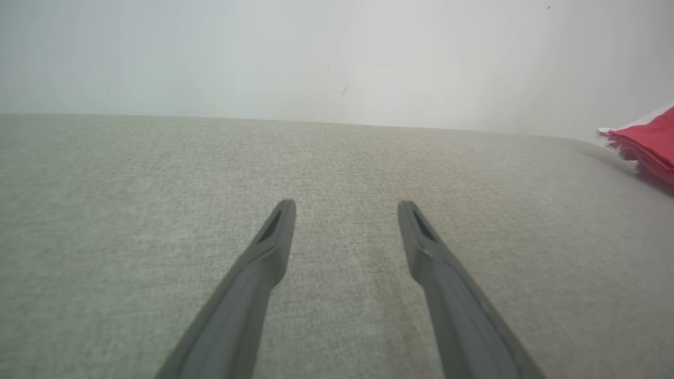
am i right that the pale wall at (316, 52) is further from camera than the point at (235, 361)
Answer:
yes
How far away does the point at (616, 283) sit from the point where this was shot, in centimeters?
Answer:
12.4 cm or so.
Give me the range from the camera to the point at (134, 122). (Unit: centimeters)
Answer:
22.5 cm from the camera.
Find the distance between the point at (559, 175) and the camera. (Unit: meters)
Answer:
I'd estimate 0.229 m.
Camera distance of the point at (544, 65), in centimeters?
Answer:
Roughly 54.0 cm.
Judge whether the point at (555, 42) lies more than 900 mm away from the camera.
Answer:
no
